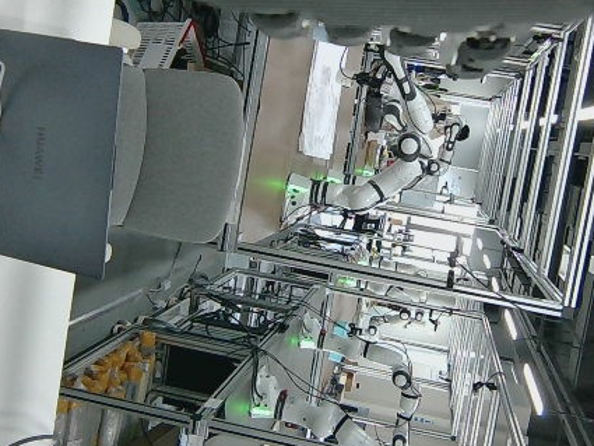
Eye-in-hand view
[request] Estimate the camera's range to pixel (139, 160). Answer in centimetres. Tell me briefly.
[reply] The range from the camera to pixel (139, 160) is 128.6 centimetres.
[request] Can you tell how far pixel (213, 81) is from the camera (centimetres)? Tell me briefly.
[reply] Looking through the camera, pixel (213, 81) is about 123.9 centimetres away.
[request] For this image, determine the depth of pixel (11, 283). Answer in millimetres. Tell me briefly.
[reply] The distance between the lens and pixel (11, 283) is 1024 millimetres.
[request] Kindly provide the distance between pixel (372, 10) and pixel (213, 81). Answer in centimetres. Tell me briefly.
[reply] Measured point to point, pixel (372, 10) and pixel (213, 81) are 116.7 centimetres apart.
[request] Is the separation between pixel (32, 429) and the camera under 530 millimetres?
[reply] Nope.
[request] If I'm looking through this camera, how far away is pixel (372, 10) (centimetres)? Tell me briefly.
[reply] The distance from the camera to pixel (372, 10) is 10.9 centimetres.
